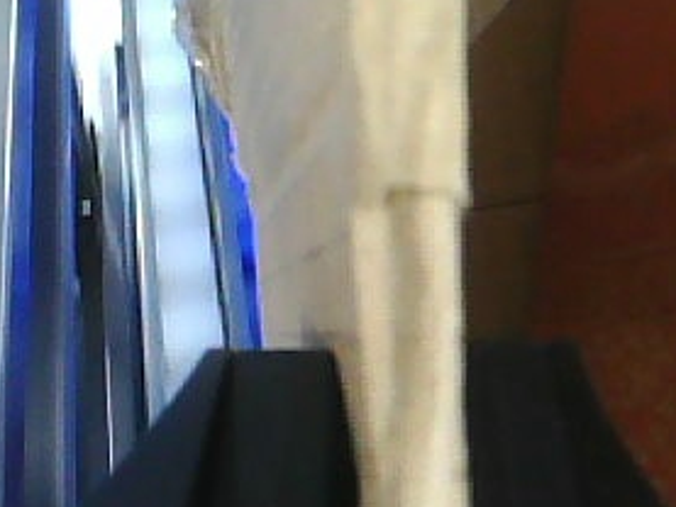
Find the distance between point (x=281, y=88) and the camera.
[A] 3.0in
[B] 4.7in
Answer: B
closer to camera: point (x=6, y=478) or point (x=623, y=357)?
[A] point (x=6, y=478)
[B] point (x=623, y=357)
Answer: B
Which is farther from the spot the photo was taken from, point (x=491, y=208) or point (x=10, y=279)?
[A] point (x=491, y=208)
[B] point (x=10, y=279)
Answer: B
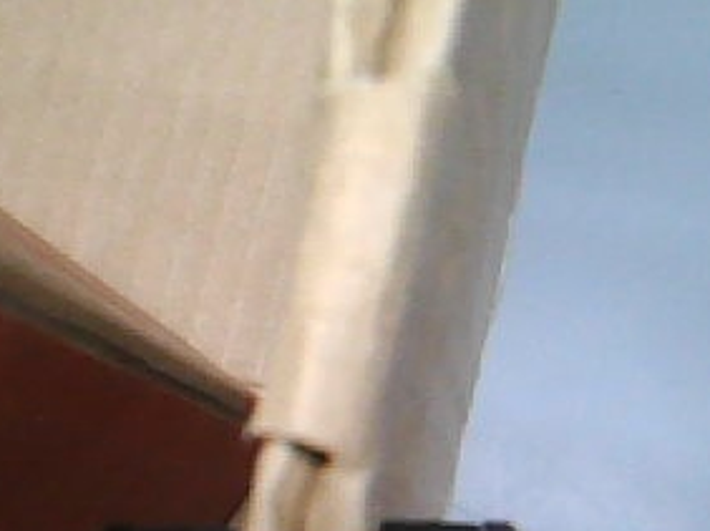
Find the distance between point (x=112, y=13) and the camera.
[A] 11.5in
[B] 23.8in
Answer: A
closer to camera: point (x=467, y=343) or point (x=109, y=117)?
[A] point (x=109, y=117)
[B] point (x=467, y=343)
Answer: B
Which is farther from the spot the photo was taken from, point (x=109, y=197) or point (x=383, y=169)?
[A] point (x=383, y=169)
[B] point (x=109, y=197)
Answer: B
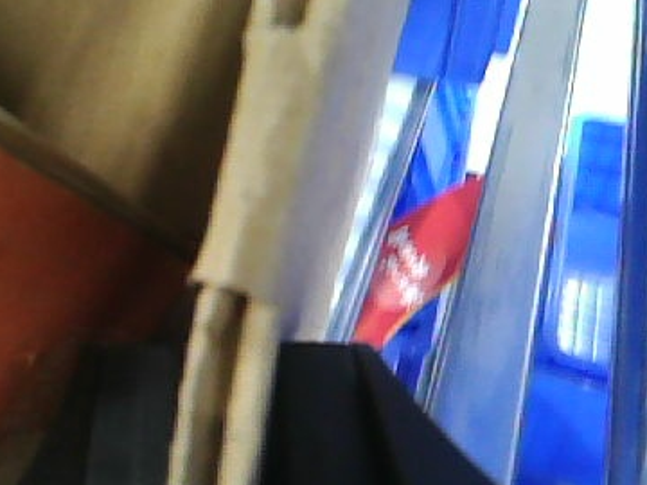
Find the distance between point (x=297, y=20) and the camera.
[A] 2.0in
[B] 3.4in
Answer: B
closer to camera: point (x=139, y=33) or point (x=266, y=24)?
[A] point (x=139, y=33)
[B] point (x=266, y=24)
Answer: B
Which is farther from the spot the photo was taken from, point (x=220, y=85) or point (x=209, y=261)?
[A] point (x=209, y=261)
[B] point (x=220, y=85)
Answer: B
